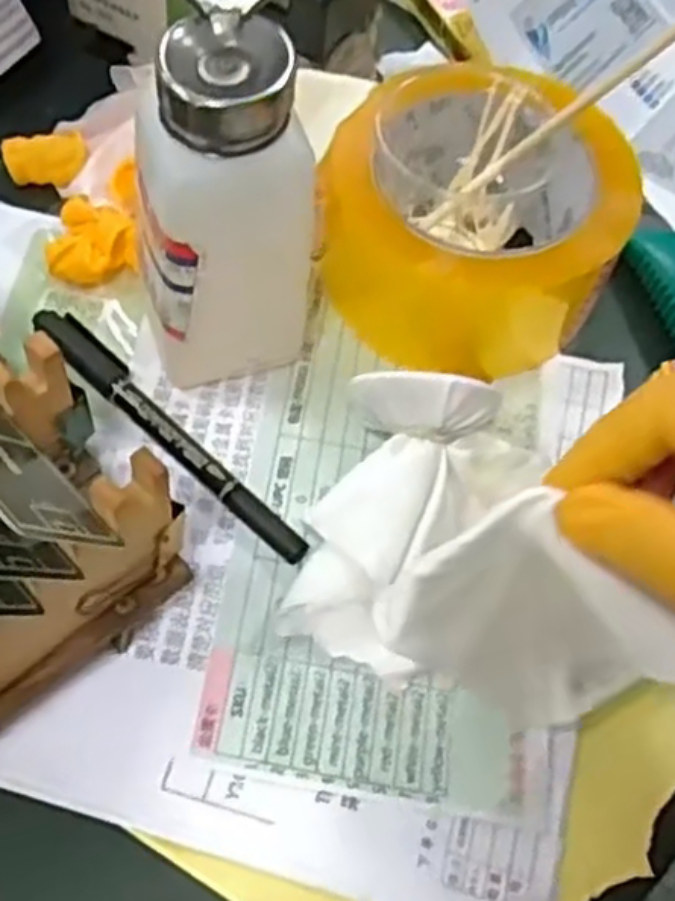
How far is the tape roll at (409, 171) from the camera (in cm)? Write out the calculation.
Opposite edges: (319, 216), (640, 216)
Actual span ~ 12.1 cm
Span in the image = 640 - 319 = 321 px
Focal length ~ 990 px
Depth = focal length * actual span / span in the image = 990 * 12.1 / 321 = 37.3 cm
